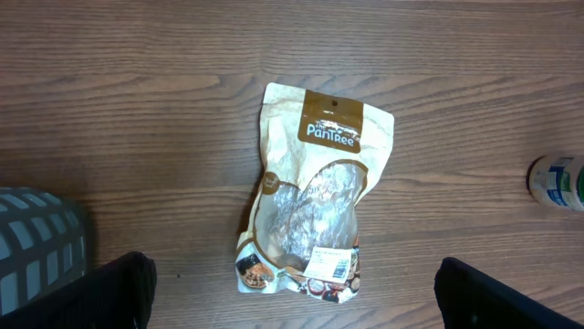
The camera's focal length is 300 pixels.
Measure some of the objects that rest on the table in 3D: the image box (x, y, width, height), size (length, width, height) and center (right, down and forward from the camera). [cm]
1. white brown food pouch: [235, 83, 159, 219], [21.8, 14.6, 4.1], [2.3, 3.2, 32.6] cm

